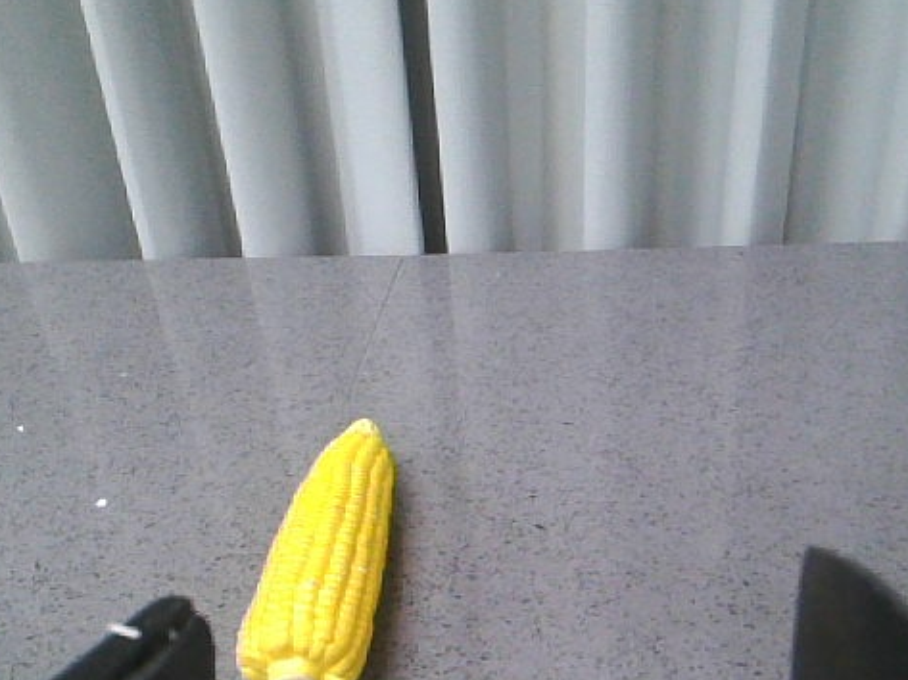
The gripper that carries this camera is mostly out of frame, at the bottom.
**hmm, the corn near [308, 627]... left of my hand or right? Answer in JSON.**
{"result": "left"}

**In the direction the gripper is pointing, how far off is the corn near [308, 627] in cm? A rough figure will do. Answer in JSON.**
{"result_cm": 20}

